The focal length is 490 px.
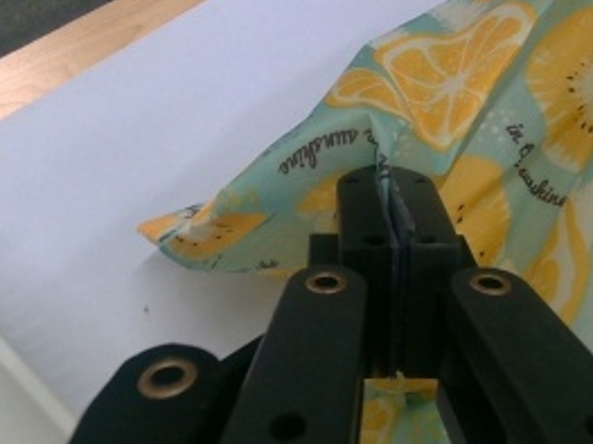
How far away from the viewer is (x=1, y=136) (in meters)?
0.260

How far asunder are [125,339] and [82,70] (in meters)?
0.183

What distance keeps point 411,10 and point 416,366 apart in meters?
0.307

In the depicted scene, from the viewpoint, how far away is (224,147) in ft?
0.866

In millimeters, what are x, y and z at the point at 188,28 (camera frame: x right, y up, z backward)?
(-66, 120, -310)

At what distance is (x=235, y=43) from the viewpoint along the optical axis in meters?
0.305

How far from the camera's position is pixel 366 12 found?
33.0cm

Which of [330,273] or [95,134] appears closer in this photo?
[330,273]

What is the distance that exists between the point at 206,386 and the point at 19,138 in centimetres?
24.3

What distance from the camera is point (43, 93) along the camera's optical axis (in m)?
0.301

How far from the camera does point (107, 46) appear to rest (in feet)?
1.059

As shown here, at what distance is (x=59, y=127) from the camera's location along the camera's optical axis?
0.870 ft

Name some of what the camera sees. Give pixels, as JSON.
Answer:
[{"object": "cloth", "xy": [567, 129]}]

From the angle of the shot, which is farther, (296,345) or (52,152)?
(52,152)

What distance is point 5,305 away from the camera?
21.5cm

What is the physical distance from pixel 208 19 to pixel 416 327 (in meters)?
0.283

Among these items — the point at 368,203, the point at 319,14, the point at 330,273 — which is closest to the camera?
the point at 330,273

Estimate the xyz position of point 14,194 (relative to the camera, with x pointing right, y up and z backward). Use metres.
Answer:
(-0.131, 0.013, -0.243)
